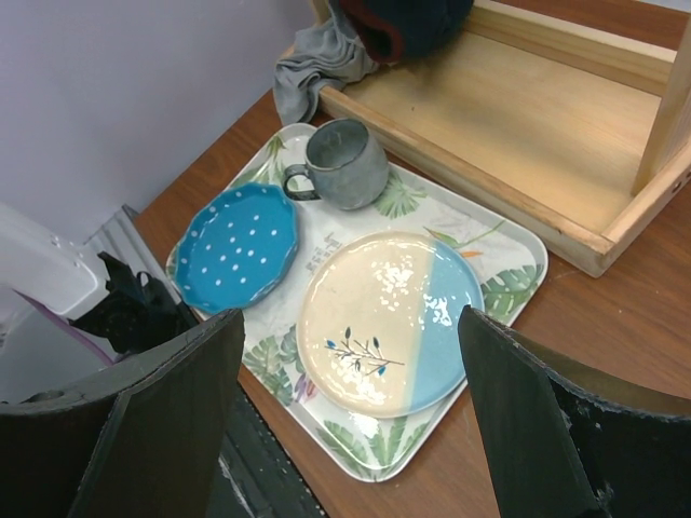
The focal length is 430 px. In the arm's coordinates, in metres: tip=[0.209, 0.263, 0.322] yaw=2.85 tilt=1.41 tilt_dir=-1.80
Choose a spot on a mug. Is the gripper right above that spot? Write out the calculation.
Mug: at (358, 183)
Where the gripper would land: (468, 435)
Error right in the picture ~ -0.079 m
Error up in the picture ~ 0.269 m
Picture right, in the arm's axes = (cos(yaw), sin(yaw)) = (cos(2.85), sin(2.85)) = (-0.958, 0.287)
Picture up, in the arm's axes = (-sin(yaw), cos(yaw)) = (-0.287, -0.958)
Move = error right * picture right + error up * picture up = -0.079 * (-0.958, 0.287) + 0.269 * (-0.287, -0.958) = (-0.002, -0.280) m
Goal = tip + move = (0.209, 0.263) + (-0.002, -0.280) = (0.207, -0.017) m
Length of the move = sqrt((-0.002)**2 + (-0.280)**2) = 0.280 m
Lined up (within 0.02 m)? 0.280 >= 0.02, so no
